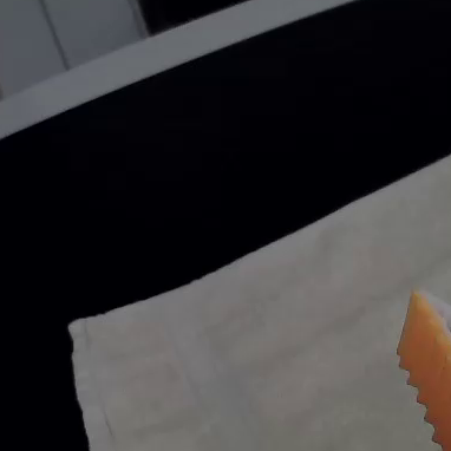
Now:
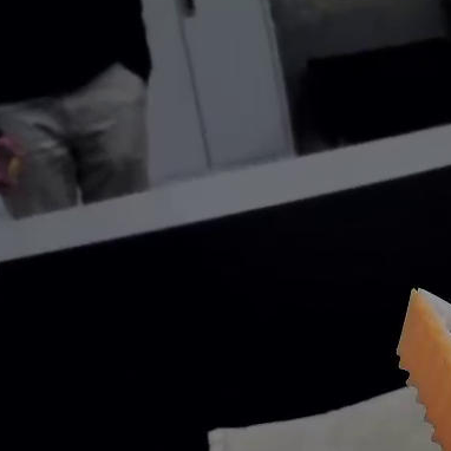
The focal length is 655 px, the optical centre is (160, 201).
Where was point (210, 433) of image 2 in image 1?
[71, 326]
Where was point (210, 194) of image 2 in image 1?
[54, 92]
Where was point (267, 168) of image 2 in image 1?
[109, 56]
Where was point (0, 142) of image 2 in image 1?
out of view
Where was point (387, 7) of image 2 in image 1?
out of view
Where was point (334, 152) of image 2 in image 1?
[176, 29]
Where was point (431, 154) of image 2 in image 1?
[276, 13]
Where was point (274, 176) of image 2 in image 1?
[116, 62]
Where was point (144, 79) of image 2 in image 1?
out of view
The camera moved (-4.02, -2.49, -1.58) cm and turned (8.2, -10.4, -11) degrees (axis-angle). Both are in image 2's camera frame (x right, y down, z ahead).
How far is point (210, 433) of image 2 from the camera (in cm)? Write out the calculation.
In image 1: (71, 326)
Lens distortion: too large to triangulate
Depth by eye ≈ 44.9 cm
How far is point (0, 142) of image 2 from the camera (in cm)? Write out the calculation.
In image 1: out of view, so can't triangulate
Depth by eye ≈ 131.4 cm
